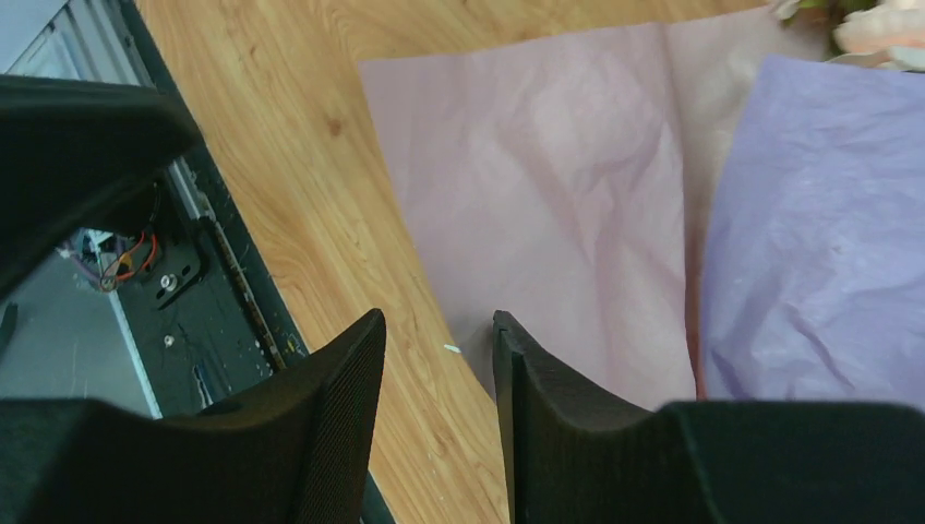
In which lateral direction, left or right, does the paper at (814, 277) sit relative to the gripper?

Right, no doubt.

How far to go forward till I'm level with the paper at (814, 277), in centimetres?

Approximately 4.5cm.

